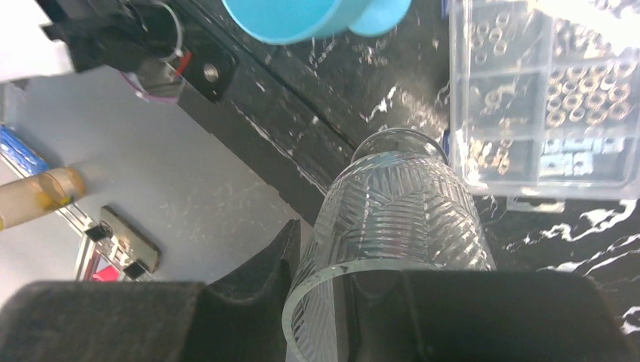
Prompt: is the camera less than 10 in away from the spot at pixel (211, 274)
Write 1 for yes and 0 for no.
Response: 0

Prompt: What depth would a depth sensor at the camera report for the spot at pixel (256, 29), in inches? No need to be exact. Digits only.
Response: 7

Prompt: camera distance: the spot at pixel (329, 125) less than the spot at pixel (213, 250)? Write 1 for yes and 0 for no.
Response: 1

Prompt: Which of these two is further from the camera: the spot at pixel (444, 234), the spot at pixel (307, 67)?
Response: spot at pixel (307, 67)

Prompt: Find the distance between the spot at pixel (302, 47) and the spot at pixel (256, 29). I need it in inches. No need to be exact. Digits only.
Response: 7

